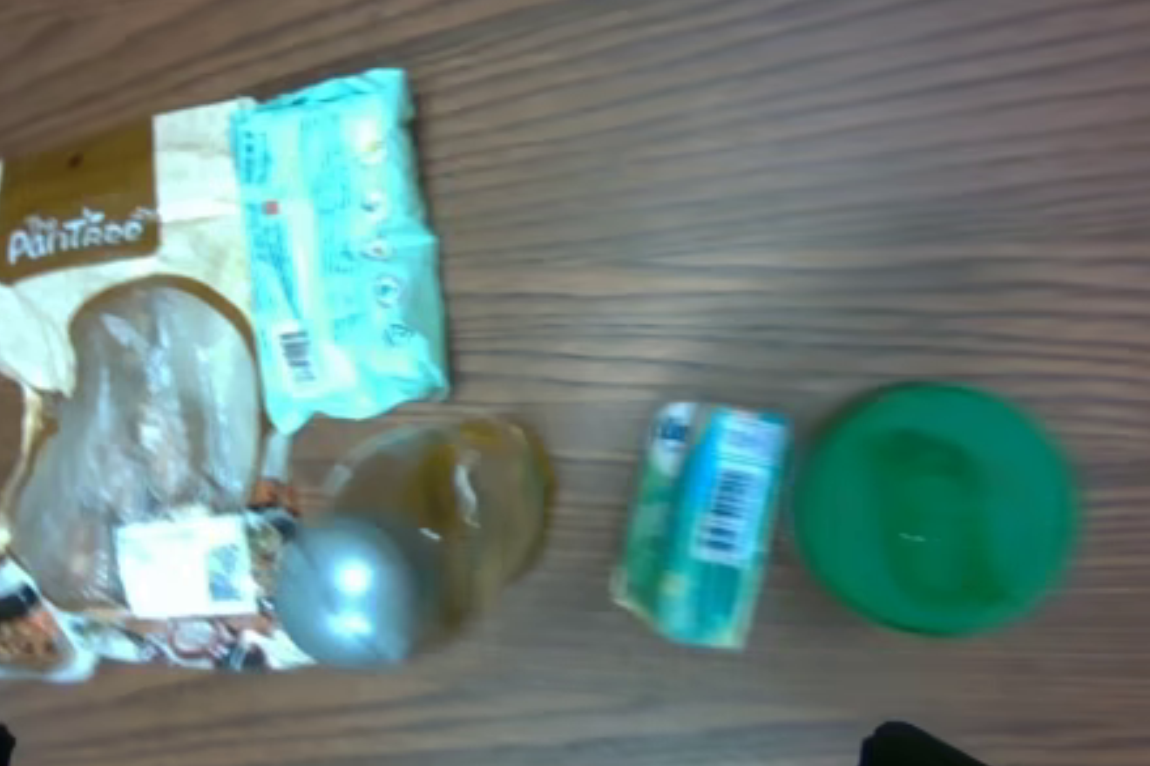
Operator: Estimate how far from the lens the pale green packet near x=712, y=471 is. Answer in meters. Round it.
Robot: 0.26
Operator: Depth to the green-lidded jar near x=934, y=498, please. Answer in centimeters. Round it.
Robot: 22
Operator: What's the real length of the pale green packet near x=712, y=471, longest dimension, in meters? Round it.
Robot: 0.07
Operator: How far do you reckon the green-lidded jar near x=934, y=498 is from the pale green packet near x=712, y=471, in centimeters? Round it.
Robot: 6
